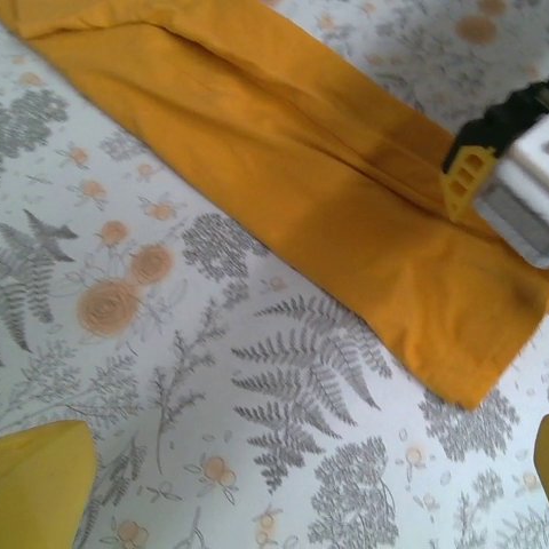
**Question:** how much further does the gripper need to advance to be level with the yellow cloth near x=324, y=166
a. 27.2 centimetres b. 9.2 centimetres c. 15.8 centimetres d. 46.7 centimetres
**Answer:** a

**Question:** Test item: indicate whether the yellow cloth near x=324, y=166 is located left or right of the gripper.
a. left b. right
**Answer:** b

